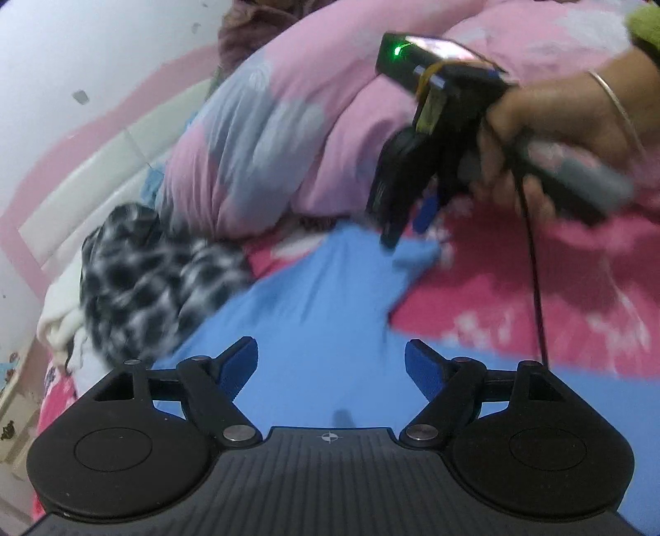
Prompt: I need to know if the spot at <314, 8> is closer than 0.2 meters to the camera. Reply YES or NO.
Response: NO

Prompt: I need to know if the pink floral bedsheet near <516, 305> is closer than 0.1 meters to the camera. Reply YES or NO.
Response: NO

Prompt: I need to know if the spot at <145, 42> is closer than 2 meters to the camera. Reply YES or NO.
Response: YES

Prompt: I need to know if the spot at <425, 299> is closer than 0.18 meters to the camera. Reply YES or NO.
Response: NO

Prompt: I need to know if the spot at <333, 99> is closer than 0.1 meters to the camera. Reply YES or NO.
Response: NO

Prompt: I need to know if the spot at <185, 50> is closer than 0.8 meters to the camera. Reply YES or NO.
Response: NO

